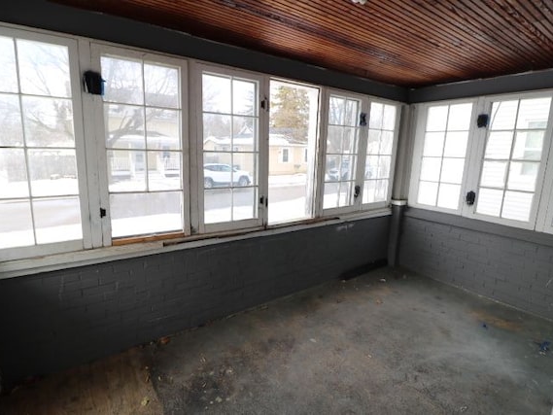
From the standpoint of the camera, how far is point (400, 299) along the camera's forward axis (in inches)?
137

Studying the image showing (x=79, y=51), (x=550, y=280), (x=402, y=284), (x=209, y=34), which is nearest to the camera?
(x=79, y=51)

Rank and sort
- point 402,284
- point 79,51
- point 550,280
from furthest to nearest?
point 402,284 → point 550,280 → point 79,51

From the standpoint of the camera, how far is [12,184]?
6.27 ft

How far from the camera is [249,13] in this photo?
6.56 feet

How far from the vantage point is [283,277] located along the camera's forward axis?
3.36 meters

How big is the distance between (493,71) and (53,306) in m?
4.58

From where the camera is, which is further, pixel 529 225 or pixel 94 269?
pixel 529 225

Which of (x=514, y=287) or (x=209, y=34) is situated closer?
(x=209, y=34)

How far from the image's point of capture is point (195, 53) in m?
2.43

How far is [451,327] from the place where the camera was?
2.96 m

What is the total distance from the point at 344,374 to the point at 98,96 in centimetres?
271

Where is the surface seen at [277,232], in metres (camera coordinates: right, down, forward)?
(0.01, 0.27, 3.20)

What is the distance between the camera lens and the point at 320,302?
3349mm

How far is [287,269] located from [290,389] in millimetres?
1365

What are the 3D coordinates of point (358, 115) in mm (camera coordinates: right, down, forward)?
(1004, -1136, 3687)

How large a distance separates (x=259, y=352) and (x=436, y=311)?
202 centimetres

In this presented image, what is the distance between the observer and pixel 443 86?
12.4ft

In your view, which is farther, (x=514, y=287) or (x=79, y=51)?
(x=514, y=287)

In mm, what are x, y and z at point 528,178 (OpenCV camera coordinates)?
(2671, -310, 3184)

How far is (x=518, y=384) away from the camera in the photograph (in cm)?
225

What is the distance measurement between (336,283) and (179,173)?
7.95 ft

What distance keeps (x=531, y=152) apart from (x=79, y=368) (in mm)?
4622
